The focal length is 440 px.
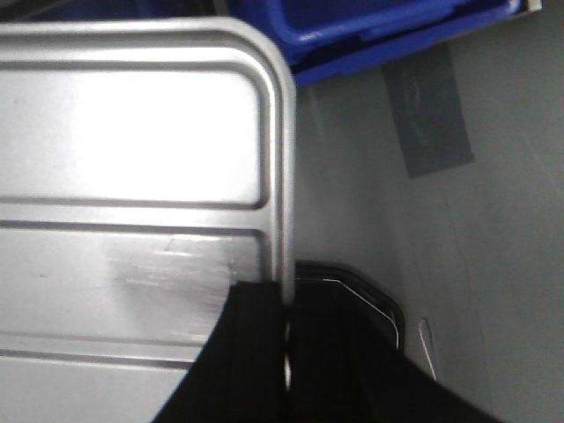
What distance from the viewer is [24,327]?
132 mm

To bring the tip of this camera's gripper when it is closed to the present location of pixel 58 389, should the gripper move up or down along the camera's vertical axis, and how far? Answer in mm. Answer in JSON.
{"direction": "down", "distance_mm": 30}

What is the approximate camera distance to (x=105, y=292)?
12.7cm

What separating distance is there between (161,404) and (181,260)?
4.3cm

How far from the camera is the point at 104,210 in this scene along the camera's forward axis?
0.395 ft

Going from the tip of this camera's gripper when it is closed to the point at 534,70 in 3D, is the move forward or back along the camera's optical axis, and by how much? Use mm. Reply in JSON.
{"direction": "forward", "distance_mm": 791}

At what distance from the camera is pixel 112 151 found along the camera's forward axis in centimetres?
11.6

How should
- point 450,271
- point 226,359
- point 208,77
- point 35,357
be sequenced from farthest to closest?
point 450,271, point 35,357, point 208,77, point 226,359

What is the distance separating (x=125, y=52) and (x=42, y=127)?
0.099 ft

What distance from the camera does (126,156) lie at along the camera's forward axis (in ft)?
0.381

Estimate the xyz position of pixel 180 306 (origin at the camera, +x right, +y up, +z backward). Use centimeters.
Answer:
(-2.9, -3.1, -12.5)

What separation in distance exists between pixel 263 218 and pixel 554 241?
1023 millimetres

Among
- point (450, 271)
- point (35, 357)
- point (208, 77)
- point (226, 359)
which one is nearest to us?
point (226, 359)

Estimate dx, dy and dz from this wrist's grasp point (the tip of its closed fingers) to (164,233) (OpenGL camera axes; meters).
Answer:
(-0.032, 0.020, 0.000)

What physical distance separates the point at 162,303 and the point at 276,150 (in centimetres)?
5.5

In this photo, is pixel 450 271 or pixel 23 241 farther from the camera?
pixel 450 271

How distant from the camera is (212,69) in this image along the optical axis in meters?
0.111

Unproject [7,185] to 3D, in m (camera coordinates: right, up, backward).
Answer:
(-0.076, 0.003, -0.121)

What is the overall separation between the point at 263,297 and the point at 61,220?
2.61 inches

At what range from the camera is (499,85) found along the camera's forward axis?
916 millimetres

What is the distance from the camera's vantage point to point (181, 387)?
0.218 feet

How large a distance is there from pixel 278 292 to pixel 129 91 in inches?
2.52

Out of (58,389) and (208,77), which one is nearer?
(208,77)

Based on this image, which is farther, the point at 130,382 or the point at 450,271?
the point at 450,271

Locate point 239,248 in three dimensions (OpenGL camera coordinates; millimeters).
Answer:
(-12, -14, -120)

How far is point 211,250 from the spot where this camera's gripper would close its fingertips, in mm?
25

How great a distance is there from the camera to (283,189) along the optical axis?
11.7cm
